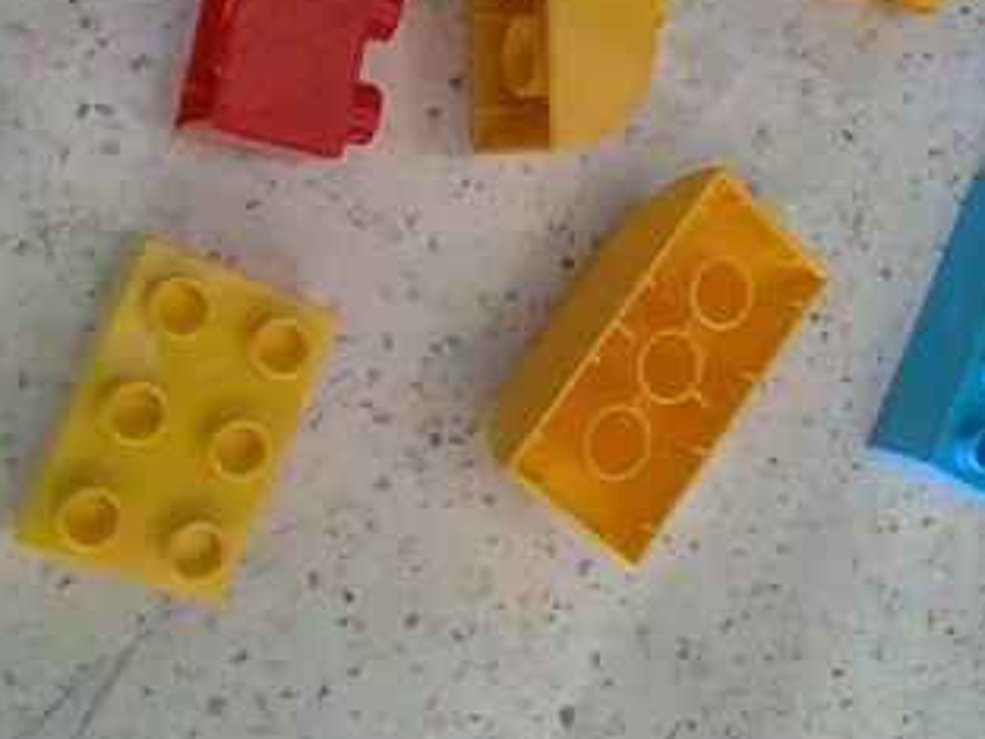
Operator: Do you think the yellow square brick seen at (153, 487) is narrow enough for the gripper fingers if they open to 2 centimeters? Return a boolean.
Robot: False
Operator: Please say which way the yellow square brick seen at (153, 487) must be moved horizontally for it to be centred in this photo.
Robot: right
